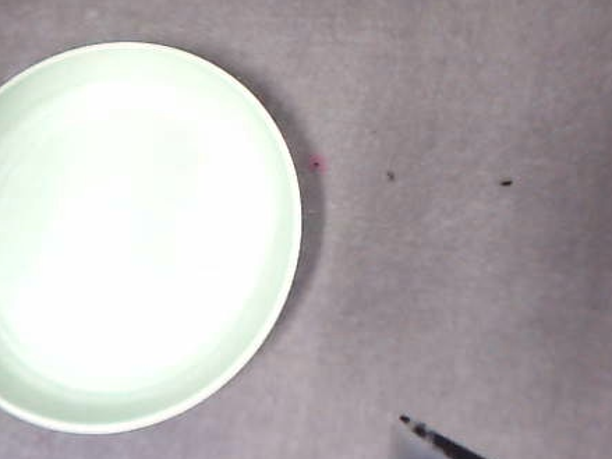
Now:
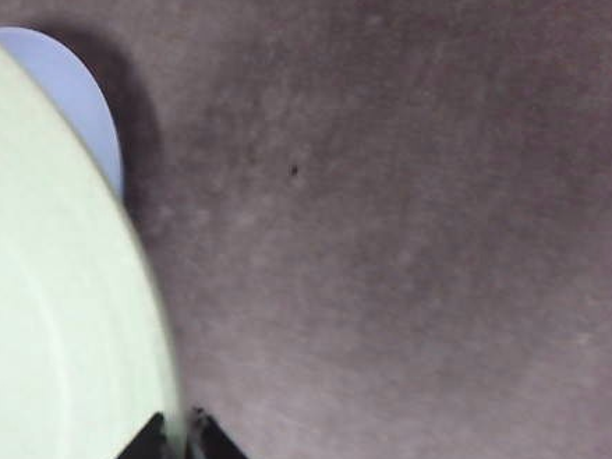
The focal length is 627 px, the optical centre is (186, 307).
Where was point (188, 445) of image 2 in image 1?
on the gripper
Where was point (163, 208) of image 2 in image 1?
out of view
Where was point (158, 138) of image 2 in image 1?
out of view
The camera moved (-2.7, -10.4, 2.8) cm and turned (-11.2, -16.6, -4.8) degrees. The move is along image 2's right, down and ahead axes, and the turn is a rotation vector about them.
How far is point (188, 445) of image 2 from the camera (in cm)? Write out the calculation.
Match in image 1: it moves with the camera, so can't triangulate
Depth by eye ≈ 11.5 cm
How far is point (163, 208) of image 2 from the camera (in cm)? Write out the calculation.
Match in image 1: out of view, so can't triangulate
Depth by eye ≈ 35.1 cm
